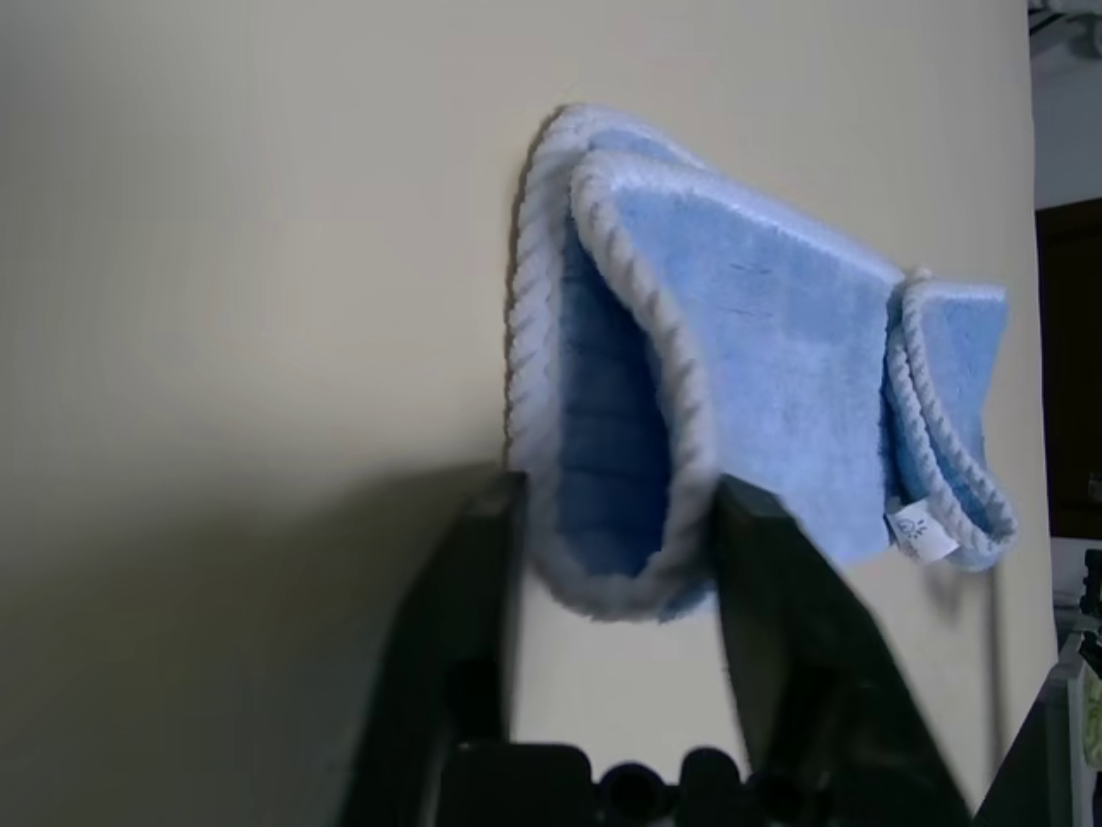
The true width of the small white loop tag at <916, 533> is 16 mm.
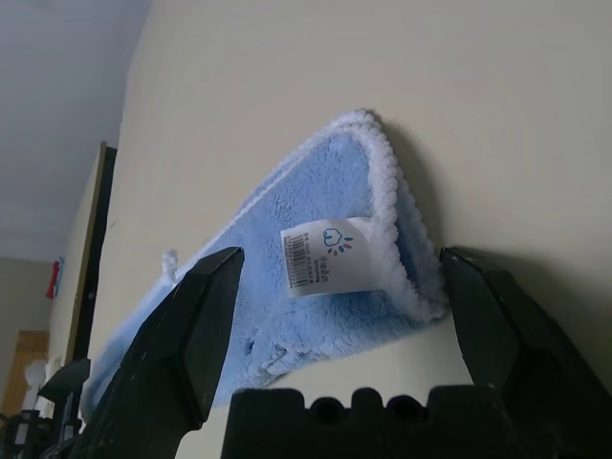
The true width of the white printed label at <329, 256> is 25 mm.
